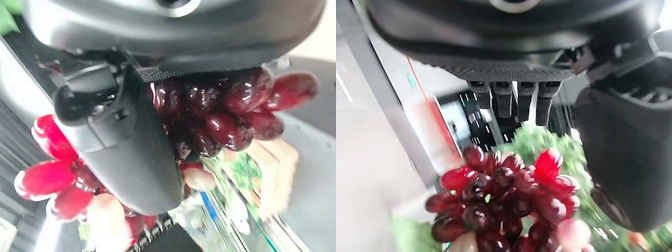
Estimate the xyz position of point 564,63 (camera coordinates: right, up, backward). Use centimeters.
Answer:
(2.1, 2.6, -6.3)

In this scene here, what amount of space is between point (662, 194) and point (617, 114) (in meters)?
0.04

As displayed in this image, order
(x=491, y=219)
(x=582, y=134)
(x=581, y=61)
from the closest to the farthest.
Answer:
(x=581, y=61)
(x=582, y=134)
(x=491, y=219)

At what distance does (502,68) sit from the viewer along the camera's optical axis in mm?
67

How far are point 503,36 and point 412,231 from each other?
0.19 m

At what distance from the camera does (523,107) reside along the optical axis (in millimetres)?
178

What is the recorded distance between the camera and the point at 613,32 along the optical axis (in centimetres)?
5.2

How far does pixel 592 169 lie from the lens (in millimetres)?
85

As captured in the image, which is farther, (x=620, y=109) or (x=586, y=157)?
(x=586, y=157)

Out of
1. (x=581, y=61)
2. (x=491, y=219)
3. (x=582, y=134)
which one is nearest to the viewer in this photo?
(x=581, y=61)

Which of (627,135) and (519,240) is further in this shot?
(519,240)

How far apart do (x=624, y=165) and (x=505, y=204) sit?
0.351 ft

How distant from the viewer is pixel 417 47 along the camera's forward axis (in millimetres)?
54

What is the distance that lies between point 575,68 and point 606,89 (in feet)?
0.05

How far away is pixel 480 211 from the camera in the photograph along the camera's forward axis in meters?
0.14

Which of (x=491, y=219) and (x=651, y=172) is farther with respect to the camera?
(x=491, y=219)

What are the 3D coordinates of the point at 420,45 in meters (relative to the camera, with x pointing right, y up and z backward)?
(-0.030, 0.028, -0.053)

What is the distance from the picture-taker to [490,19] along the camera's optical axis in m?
0.05

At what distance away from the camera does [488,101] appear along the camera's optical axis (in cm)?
15.6

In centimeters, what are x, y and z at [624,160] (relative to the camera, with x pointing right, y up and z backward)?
(4.9, -1.3, -6.9)

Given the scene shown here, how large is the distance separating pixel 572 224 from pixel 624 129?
0.10m

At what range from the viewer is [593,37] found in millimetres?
53

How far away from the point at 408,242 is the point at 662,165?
201 millimetres
